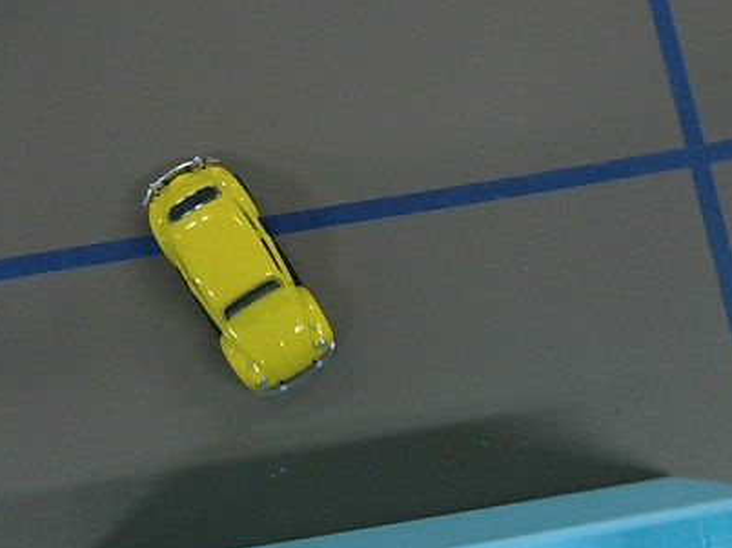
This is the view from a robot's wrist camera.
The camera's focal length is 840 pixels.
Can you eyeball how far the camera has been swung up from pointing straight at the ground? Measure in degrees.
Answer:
around 5 deg
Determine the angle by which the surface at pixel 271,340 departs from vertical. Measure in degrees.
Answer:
around 70 deg
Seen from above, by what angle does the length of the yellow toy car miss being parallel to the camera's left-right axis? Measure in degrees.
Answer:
around 59 deg
